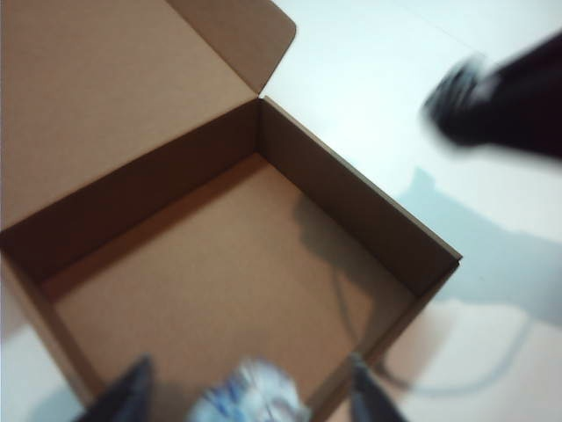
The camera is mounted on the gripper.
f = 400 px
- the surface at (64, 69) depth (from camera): 11.1 inches
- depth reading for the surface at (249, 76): 12.3 inches
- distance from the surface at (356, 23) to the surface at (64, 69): 13.5 inches
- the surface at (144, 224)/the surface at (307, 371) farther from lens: The surface at (144, 224)
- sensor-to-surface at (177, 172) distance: 11.7 inches
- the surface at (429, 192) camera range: 14.0 inches
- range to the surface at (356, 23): 19.2 inches
